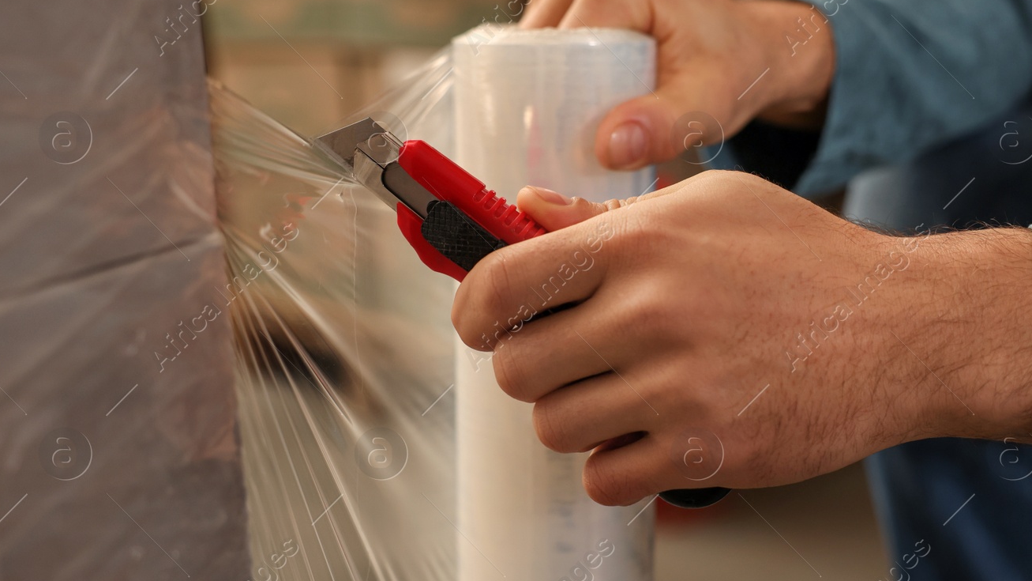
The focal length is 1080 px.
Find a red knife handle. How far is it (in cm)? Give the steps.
Pixel: (457, 213)
Endpoints: (399, 160), (495, 249)
Size in the image = sqrt((495 - 399)^2 + (249 - 160)^2) = 131 px
Real size: about 3.8 cm
Depth = focal length * real size / size in the image = 1080 * 3.8 / 131 = 31.3 cm
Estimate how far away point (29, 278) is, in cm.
28.8
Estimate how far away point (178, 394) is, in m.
0.331
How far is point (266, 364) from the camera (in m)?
0.343
